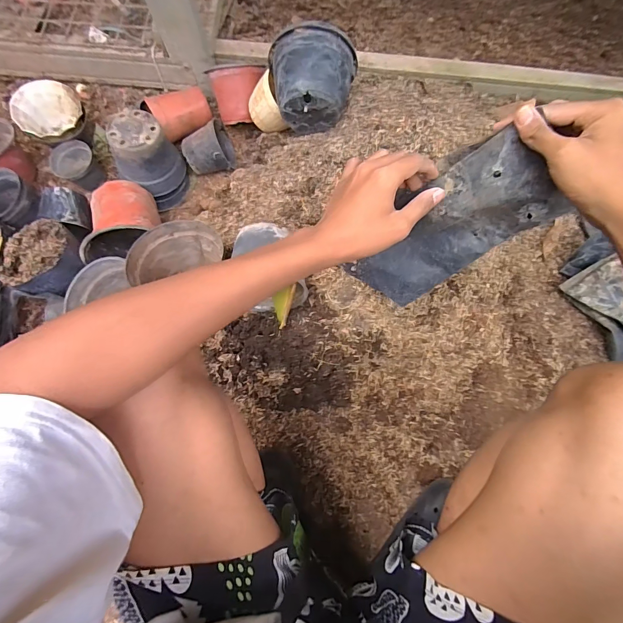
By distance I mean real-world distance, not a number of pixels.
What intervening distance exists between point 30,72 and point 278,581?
0.99m

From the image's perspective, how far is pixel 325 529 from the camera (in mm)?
538

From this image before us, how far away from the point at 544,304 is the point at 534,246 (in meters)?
0.11

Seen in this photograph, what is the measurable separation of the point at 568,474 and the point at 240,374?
43.2 cm

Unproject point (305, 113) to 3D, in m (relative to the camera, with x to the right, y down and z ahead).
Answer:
(-0.009, -0.312, 0.561)

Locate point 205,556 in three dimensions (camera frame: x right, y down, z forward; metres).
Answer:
(-0.085, 0.198, 0.286)

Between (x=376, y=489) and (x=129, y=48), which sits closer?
(x=376, y=489)

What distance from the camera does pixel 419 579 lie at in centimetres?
31.9

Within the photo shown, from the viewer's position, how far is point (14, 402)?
19.4 centimetres

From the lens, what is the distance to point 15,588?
0.16 meters

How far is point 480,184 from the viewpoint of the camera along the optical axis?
338 mm

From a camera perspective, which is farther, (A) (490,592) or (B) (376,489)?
(B) (376,489)

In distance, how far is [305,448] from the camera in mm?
565

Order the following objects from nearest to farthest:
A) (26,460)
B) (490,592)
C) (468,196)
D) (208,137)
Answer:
(26,460), (490,592), (468,196), (208,137)

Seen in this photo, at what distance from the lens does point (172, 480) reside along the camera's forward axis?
0.27 meters

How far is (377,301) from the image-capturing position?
55.3 centimetres

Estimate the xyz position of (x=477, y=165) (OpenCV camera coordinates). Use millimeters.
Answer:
(154, -135, 329)

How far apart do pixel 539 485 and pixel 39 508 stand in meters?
0.33

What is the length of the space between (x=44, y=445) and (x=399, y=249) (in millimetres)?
368

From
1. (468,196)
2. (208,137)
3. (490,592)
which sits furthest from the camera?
(208,137)

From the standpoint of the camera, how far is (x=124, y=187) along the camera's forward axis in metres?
0.59

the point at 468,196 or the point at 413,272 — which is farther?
the point at 413,272

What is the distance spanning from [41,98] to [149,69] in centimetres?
20.0
